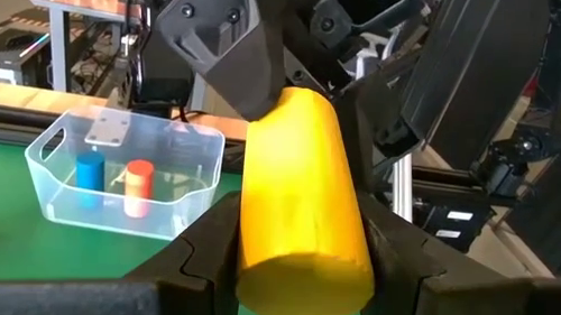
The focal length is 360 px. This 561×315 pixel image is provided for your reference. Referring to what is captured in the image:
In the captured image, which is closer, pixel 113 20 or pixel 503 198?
pixel 503 198

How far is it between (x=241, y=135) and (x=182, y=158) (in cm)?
15.8

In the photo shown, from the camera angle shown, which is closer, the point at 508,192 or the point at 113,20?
the point at 508,192

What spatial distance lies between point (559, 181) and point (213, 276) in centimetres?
217.1

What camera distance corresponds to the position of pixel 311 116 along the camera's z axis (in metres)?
0.098

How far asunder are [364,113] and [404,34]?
370 mm

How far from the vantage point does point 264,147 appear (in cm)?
9.4

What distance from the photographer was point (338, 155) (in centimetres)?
9.4

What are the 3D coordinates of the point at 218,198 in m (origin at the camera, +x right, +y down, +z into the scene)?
(-0.083, 0.055, 0.481)

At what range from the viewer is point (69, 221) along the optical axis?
0.380 meters

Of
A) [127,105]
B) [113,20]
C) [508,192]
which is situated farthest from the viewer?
[113,20]

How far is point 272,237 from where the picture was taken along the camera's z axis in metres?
0.073

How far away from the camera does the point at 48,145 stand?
1.377 feet

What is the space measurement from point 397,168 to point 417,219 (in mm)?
140

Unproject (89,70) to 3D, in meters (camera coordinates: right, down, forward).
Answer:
(-1.244, -0.569, 2.276)

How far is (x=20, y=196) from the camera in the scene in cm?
39.6

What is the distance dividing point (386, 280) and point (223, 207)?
0.135 feet

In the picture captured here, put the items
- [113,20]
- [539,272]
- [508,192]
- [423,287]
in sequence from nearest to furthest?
[423,287] < [508,192] < [113,20] < [539,272]

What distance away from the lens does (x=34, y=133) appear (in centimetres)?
47.2

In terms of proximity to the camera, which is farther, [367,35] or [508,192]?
[508,192]

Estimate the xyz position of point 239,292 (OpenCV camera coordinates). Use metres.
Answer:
(-0.009, 0.028, 0.077)

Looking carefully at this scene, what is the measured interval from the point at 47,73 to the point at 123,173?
151.0cm

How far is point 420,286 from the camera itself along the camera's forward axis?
6.4 cm
